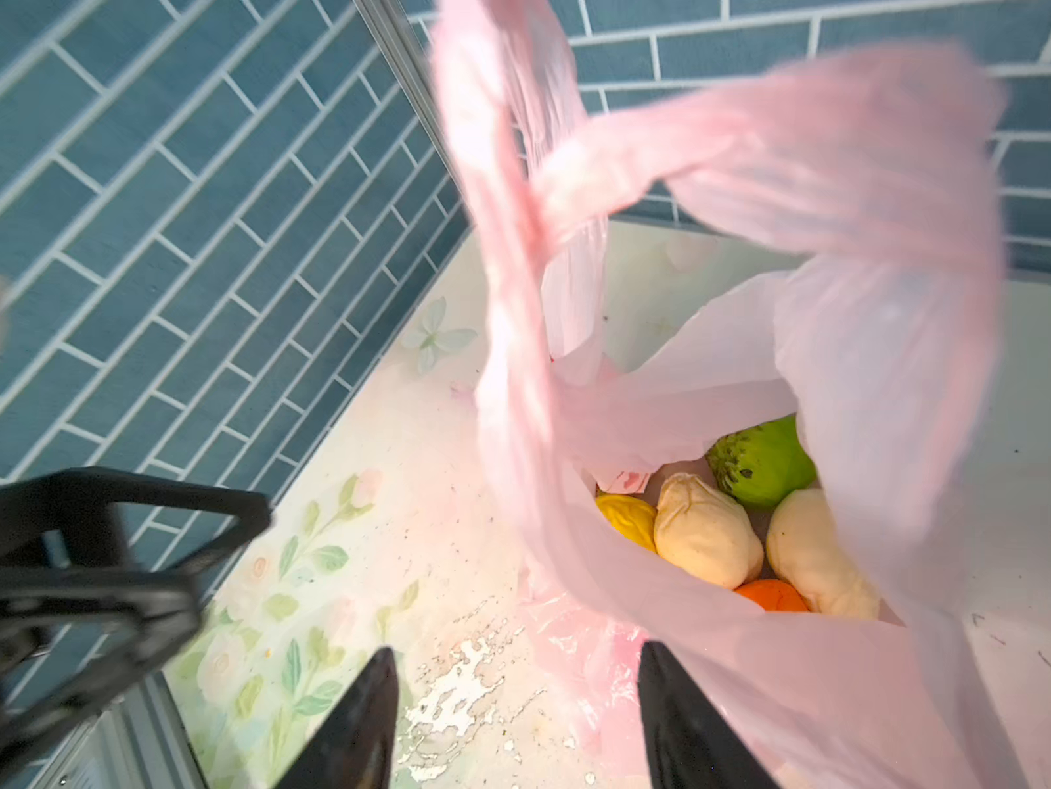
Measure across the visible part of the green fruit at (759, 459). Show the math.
Actual size ≈ 5.4 cm
Opposite edges: (747, 429), (777, 504)
Apparent size = sqrt((777 - 747)^2 + (504 - 429)^2) = 81 px
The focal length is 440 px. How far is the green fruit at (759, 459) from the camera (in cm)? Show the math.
Distance = focal length * actual size / apparent size = 440 * 5.4 / 81 = 29.3 cm
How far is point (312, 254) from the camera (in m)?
0.55
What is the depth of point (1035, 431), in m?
0.30
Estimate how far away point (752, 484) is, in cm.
31.3
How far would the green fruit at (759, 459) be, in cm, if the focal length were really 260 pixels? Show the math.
Distance = focal length * actual size / apparent size = 260 * 5.4 / 81 = 17.3 cm
